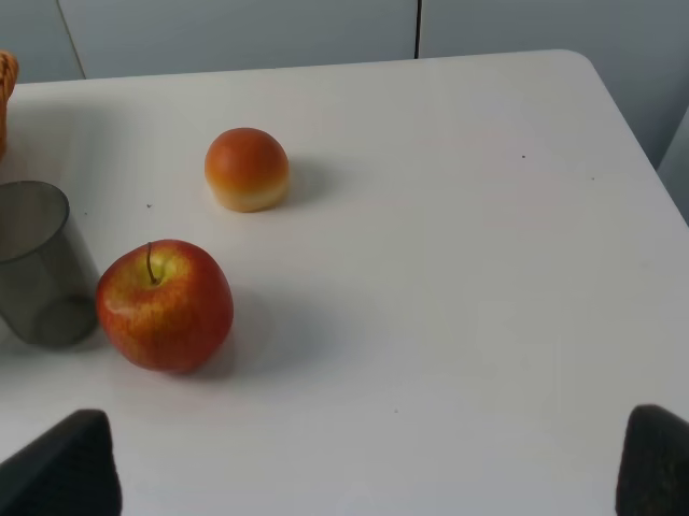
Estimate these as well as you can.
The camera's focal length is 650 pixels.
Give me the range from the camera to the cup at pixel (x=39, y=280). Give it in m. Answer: 0.384m
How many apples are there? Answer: Just one
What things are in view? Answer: A red apple, a small round bun, a grey see-through cup and part of a woven orange-brown object are on a white table, with dark gripper tips at the bottom edges.
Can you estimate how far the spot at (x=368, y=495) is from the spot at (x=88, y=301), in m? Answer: 0.219m
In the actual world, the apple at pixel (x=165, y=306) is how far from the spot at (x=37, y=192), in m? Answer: 0.117m
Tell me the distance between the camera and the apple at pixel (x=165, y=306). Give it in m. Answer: 0.375m
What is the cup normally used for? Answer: Holding drinks
